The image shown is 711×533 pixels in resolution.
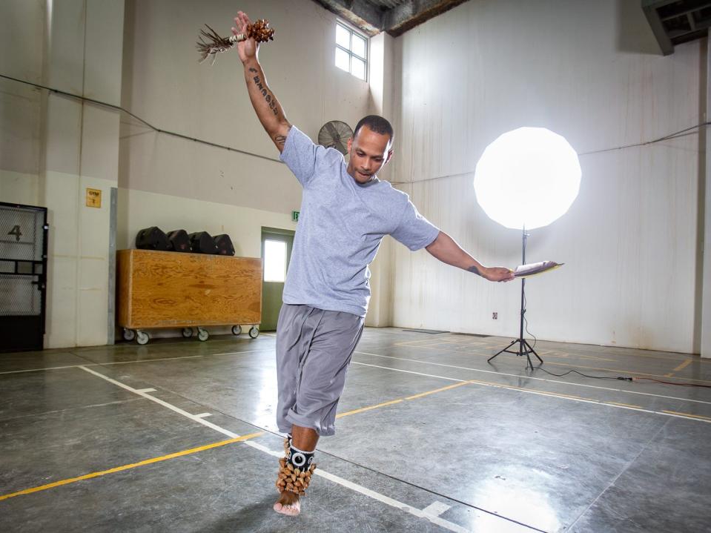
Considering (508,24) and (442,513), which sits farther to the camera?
(508,24)

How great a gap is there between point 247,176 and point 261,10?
3.38 metres

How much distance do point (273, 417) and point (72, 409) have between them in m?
1.43

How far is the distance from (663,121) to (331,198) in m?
7.93

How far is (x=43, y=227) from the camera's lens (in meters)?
5.93

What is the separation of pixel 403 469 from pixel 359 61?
11.1 meters

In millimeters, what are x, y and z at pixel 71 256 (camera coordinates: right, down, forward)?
(-3918, -143, 6239)

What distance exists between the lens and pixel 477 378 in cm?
476

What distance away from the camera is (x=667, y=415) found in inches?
137

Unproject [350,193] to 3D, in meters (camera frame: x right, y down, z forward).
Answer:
(-0.02, -0.30, 1.88)

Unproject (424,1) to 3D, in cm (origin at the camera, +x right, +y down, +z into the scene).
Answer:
(163, -625, 1068)

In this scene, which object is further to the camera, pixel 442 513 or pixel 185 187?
pixel 185 187

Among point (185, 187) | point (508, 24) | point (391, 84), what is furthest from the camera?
point (391, 84)

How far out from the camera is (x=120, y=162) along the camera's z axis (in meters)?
7.10

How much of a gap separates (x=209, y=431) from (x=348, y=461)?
0.96m

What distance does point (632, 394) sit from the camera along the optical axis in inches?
164

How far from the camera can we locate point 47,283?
6.03m

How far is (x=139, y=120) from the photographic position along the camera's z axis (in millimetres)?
7349

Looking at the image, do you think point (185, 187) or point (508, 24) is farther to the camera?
point (508, 24)

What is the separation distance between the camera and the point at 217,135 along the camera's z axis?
27.4 ft

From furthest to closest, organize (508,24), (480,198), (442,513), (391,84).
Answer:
(391,84) → (508,24) → (480,198) → (442,513)

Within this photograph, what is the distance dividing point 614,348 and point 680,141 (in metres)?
3.54

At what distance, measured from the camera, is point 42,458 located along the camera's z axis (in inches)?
91.3
